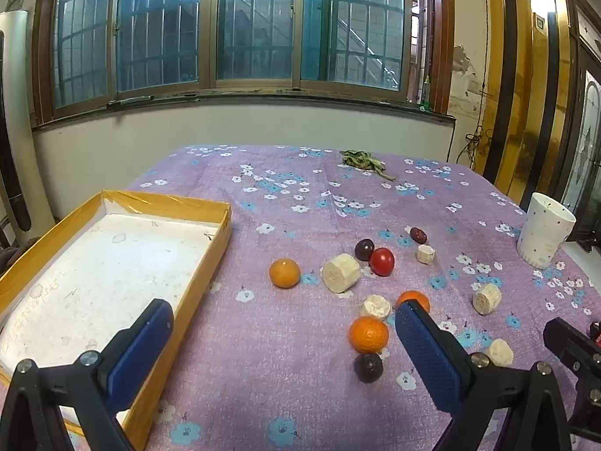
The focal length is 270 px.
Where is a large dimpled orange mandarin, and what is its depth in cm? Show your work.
Location: (283, 273)
Opposite edges: (268, 273), (300, 273)
Span in pixels = 300 - 268 = 32 px
Physical span: about 3.3 cm
Depth = focal length * physical span / span in pixels = 270 * 3.3 / 32 = 27.8 cm
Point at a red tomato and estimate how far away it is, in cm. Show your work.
Location: (381, 261)
Opposite edges: (376, 274), (388, 249)
Span in pixels = sqrt((388 - 376)^2 + (274 - 249)^2) = 28 px
Physical span: about 3.1 cm
Depth = focal length * physical span / span in pixels = 270 * 3.1 / 28 = 29.9 cm
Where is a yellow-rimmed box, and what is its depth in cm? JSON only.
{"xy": [125, 250], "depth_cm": 30.9}
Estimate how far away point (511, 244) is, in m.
0.351
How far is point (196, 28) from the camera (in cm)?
120.6
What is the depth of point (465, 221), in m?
0.418
